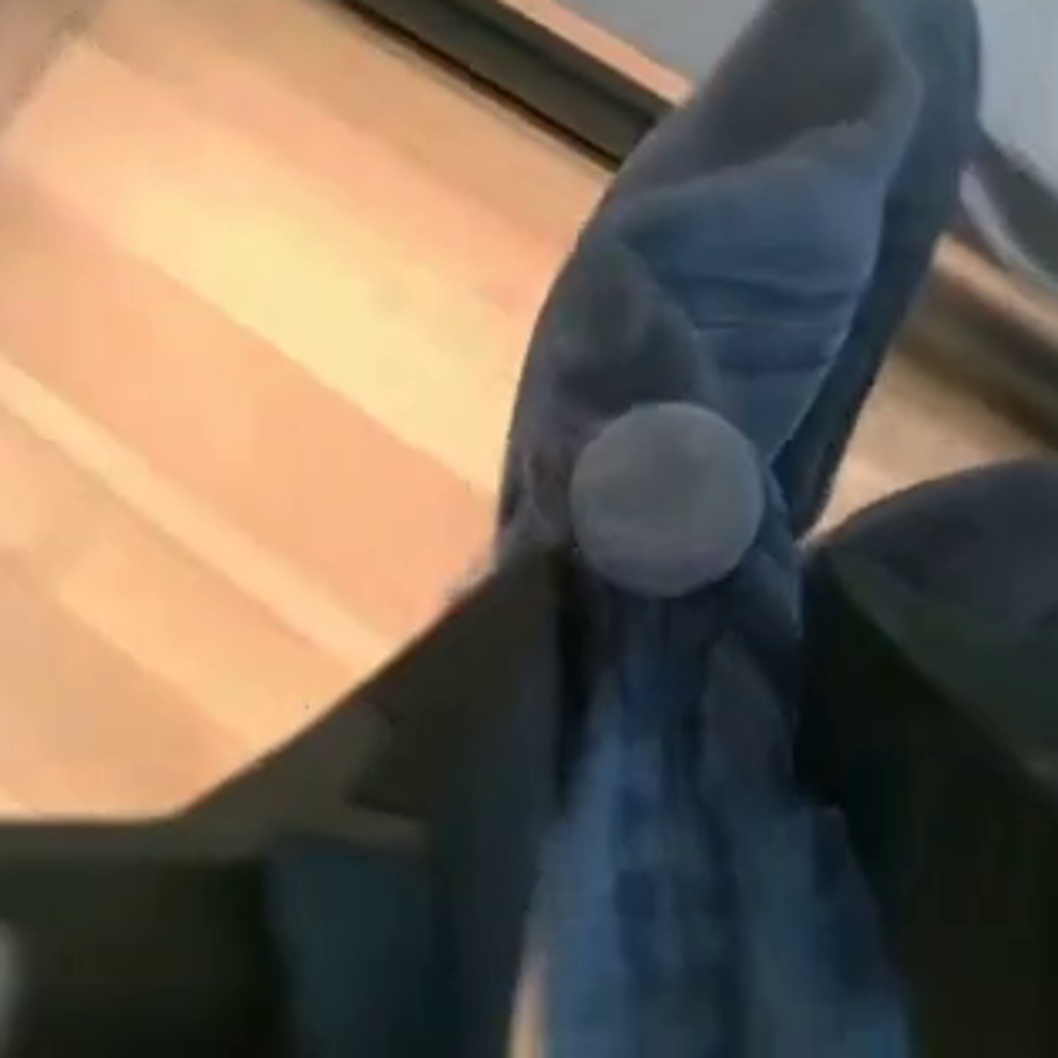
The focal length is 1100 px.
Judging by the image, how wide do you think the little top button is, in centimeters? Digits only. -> 1.7
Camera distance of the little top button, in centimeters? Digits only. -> 9.6
